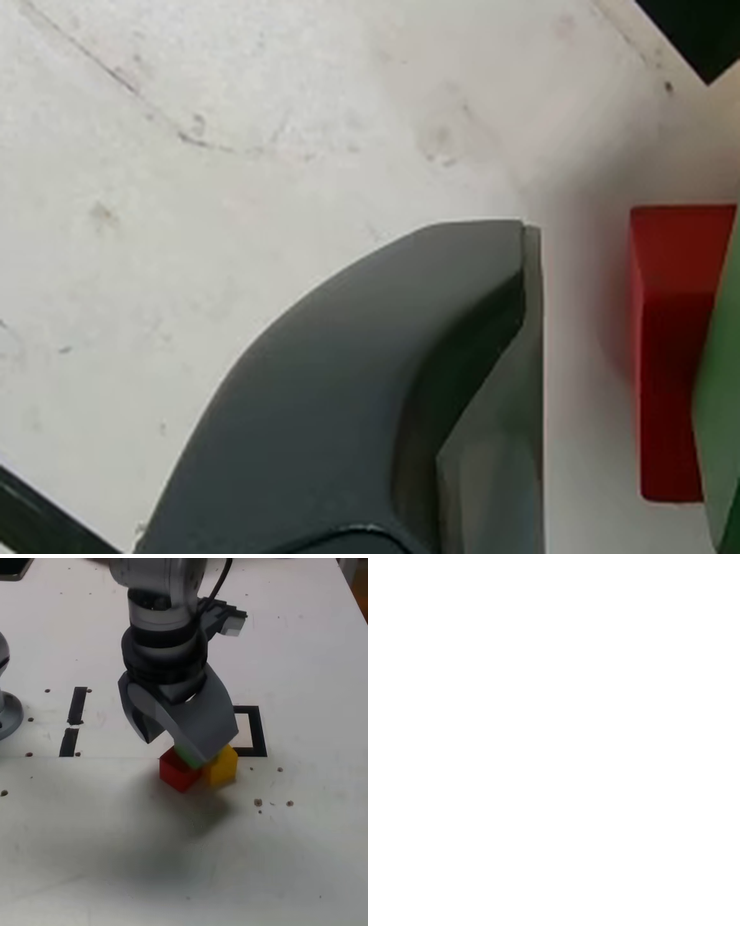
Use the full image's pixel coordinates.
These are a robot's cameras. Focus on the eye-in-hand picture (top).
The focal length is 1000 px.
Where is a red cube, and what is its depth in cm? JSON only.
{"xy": [669, 346], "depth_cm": 16.3}
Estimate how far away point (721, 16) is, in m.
0.174
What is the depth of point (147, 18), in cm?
17.9
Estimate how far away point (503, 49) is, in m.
0.178
